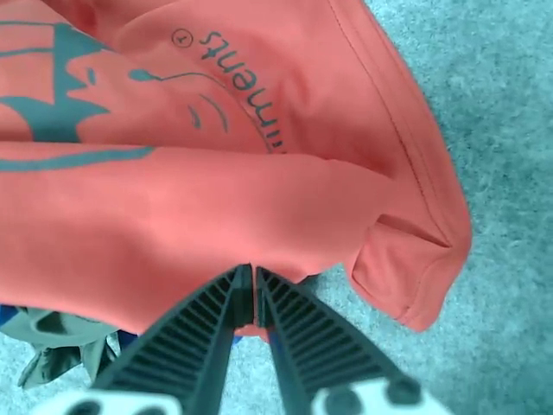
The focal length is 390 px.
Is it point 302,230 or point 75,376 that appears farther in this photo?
point 75,376

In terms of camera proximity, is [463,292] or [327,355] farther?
[463,292]

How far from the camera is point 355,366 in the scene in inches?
3.36

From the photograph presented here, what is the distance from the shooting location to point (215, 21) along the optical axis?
0.703 ft

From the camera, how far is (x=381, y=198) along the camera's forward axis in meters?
0.183

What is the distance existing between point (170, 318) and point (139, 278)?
0.122ft

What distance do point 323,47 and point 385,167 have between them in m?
0.072

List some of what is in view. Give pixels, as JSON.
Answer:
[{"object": "olive cloth", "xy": [60, 345]}]

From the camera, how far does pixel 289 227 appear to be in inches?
5.97

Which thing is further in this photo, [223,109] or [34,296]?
[223,109]

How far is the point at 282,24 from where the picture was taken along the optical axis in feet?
0.696

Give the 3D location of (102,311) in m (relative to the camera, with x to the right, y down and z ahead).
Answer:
(-0.052, 0.033, 0.124)

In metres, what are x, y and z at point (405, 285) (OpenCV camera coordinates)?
(0.069, 0.040, 0.198)

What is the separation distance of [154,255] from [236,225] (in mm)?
30

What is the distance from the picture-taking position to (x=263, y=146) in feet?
0.622

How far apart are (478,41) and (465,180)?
2.87 inches

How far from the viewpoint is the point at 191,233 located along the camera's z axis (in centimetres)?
13.9

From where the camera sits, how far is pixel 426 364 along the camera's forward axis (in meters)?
0.225
